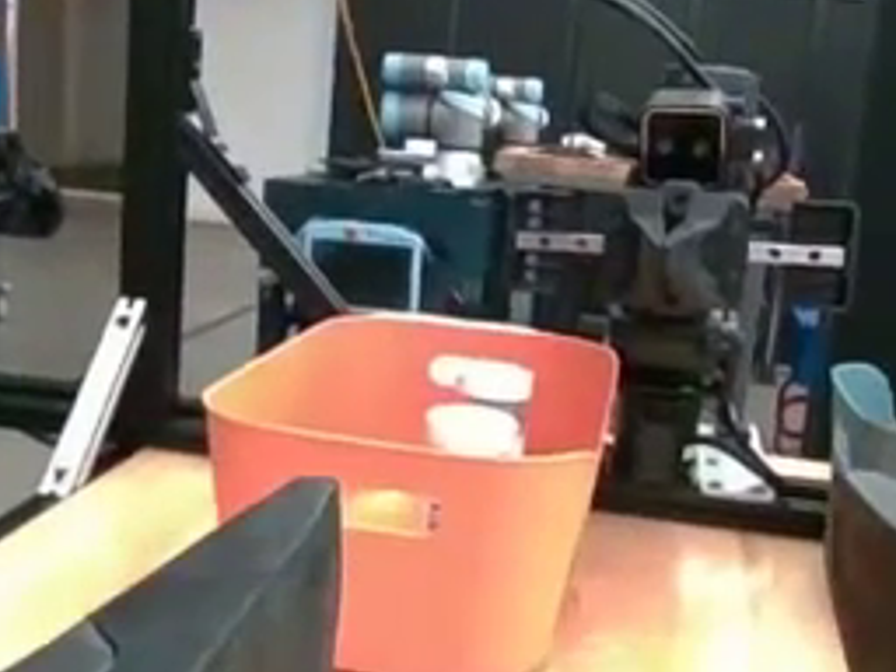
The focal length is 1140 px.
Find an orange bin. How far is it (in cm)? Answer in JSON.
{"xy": [463, 526], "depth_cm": 48.1}
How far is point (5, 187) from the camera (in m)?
0.87
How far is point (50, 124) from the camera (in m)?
4.97
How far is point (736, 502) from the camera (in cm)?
75.3
